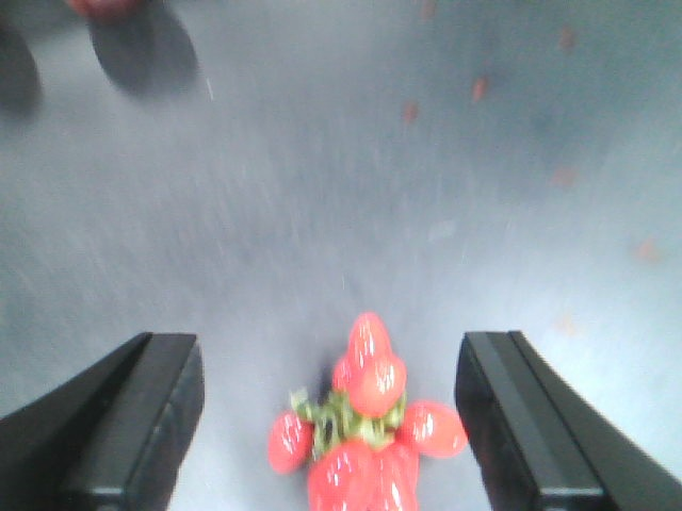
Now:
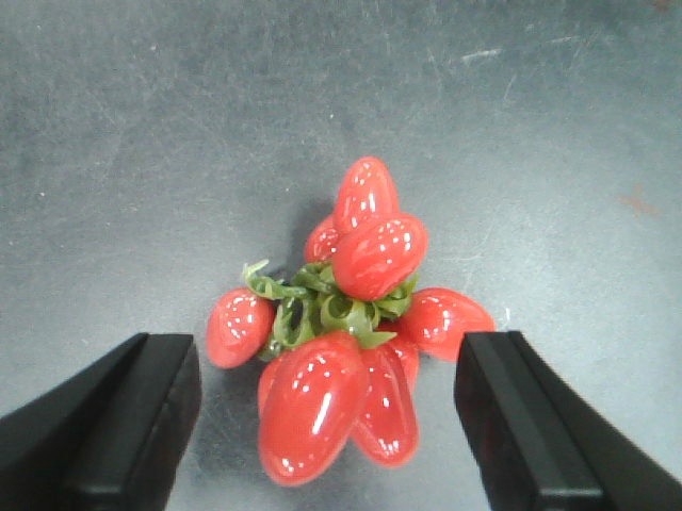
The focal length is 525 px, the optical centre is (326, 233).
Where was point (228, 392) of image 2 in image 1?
[286, 493]
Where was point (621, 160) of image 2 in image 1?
[551, 296]
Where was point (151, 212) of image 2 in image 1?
[225, 363]
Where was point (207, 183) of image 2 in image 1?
[261, 339]
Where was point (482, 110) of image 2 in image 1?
[447, 269]
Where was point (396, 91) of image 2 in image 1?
[386, 261]
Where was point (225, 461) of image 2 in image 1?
out of view
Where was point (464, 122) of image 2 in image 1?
[435, 279]
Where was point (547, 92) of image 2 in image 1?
[491, 252]
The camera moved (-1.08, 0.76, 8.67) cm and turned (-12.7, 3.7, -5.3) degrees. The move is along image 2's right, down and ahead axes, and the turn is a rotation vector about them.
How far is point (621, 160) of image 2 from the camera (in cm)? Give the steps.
Match in image 1: (551, 296)
Lens distortion: small
Without the rotation = (551, 296) rotated by (12.7, -3.7, 5.3) degrees = (509, 198)
Shift in x = 509 - 621 = -112 px
Pixels from centre = 509 - 326 = 183 px
Depth = (focal length · move right - pixels from centre · move ahead) / shift = (525 · (-1.08) - 183 · 8.67) / (-112) = (-567 - 1586.61) / (-112) = -2153.61 / (-112) = 19.2 cm
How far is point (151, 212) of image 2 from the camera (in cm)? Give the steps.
Match in image 1: (225, 363)
Lens distortion: small
Without the rotation = (225, 363) rotated by (12.7, -3.7, 5.3) degrees = (186, 234)
Shift in x = 186 - 151 = 35 px
Pixels from centre = 186 - 326 = -140 px
Depth = (focal length · move right - pixels from centre · move ahead) / shift = (525 · (-1.08) - (-140) · 8.67) / 35 = (-567 - (-1213.8)) / 35 = 646.8 / 35 = 18.5 cm
